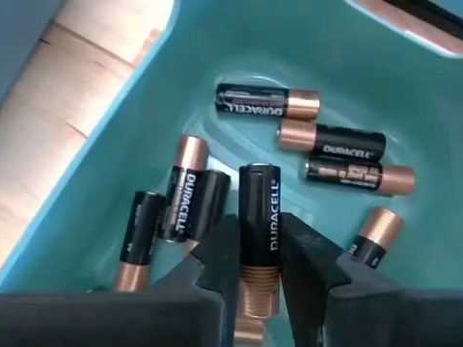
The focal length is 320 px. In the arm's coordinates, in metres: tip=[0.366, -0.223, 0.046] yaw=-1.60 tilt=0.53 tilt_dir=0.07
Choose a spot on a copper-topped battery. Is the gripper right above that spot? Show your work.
Copper-topped battery: pixel (258, 231)
Spot straight below the gripper: (254, 230)
Gap right in the picture ~ 0.001 m
Gap up in the picture ~ 0.000 m
Picture right, in the arm's axes = (cos(yaw), sin(yaw)) = (cos(-1.60), sin(-1.60)) = (-0.029, -1.000)
Picture up, in the arm's axes = (-sin(yaw), cos(yaw)) = (1.000, -0.029)
Move = gap right * picture right + gap up * picture up = 0.001 * (-0.029, -1.000) + 0.000 * (1.000, -0.029) = (0.000, -0.001) m
Goal = tip + move = (0.366, -0.223) + (0.000, -0.001) = (0.366, -0.224) m
Distance to move = sqrt(0.000**2 + (-0.001)**2) = 0.001 m
Lined up (within 0.02 m)? 0.001 < 0.02, so yes
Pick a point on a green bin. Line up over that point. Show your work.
Green bin: pixel (105, 173)
Spot straight below the gripper: (254, 230)
Gap right in the picture ~ -0.058 m
Gap up in the picture ~ 0.022 m
Picture right, in the arm's axes = (cos(yaw), sin(yaw)) = (cos(-1.60), sin(-1.60)) = (-0.029, -1.000)
Picture up, in the arm's axes = (-sin(yaw), cos(yaw)) = (1.000, -0.029)
Move = gap right * picture right + gap up * picture up = -0.058 * (-0.029, -1.000) + 0.022 * (1.000, -0.029) = (0.024, 0.057) m
Goal = tip + move = (0.366, -0.223) + (0.024, 0.057) = (0.390, -0.166) m
Distance to move = sqrt(0.024**2 + 0.057**2) = 0.062 m
Lined up before the move (within 0.02 m)? 0.062 >= 0.02, so no
